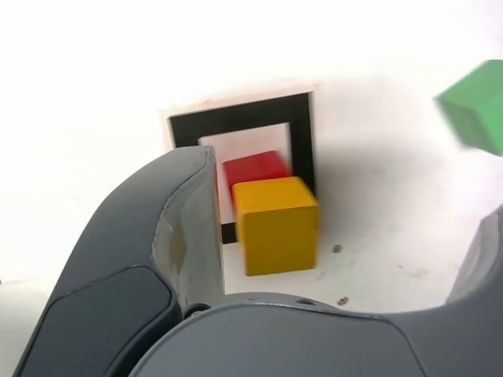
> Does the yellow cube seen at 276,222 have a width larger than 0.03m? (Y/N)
Y.
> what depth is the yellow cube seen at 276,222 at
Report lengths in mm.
I'd estimate 197mm.
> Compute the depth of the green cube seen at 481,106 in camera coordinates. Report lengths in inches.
That's 8.4in.
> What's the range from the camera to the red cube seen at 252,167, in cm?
Its depth is about 24.4cm.
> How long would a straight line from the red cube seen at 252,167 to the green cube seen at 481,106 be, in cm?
Approximately 14.1cm.
